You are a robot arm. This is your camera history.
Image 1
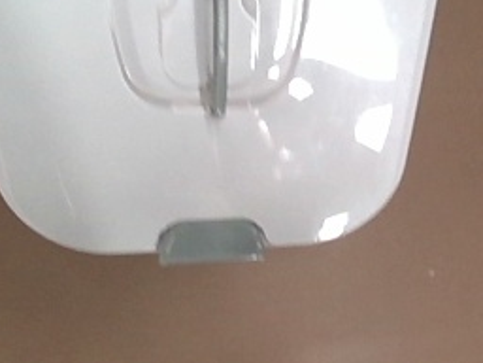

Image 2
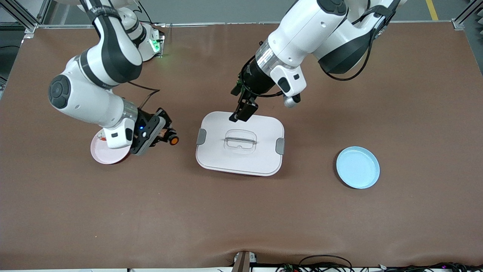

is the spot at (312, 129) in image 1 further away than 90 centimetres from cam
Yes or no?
no
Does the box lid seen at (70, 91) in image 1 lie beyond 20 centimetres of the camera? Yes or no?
yes
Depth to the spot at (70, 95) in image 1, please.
39.6 centimetres
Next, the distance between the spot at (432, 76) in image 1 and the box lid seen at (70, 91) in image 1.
30.2 centimetres
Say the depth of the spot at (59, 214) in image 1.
43.4 centimetres
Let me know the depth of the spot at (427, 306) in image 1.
71.7 centimetres
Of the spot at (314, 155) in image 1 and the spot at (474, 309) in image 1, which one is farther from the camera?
the spot at (474, 309) in image 1
